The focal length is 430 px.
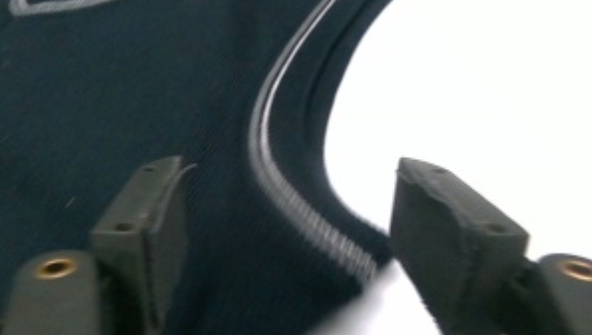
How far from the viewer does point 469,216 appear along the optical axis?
0.261ft

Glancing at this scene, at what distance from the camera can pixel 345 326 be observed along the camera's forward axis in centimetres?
14.3

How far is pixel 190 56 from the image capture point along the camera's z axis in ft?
0.712

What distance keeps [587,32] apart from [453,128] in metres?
0.108

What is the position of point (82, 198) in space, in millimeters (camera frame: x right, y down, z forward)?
(-84, 12, 162)

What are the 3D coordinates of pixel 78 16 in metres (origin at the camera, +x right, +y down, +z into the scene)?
(-0.127, -0.088, 0.244)

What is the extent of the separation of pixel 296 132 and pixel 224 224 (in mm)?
53

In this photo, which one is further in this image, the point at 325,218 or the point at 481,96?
the point at 481,96

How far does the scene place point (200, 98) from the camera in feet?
0.643

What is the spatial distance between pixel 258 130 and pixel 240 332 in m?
0.086

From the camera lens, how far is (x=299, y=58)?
0.714 ft

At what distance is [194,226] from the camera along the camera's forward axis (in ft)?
0.513

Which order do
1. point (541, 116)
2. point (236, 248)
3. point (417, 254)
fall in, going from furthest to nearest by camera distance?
point (541, 116), point (236, 248), point (417, 254)

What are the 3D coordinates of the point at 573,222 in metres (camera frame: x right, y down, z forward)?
(0.101, 0.020, 0.167)

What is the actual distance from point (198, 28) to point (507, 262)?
0.668ft

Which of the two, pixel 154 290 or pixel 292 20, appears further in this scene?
pixel 292 20

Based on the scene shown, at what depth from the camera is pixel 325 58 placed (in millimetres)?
221

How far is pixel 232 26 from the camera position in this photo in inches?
9.24

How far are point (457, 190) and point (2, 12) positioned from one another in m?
0.282

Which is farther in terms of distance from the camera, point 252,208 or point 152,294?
point 252,208

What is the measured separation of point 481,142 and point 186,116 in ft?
0.416

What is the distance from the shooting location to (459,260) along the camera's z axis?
0.079m

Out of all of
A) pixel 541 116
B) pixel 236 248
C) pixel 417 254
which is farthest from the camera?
pixel 541 116
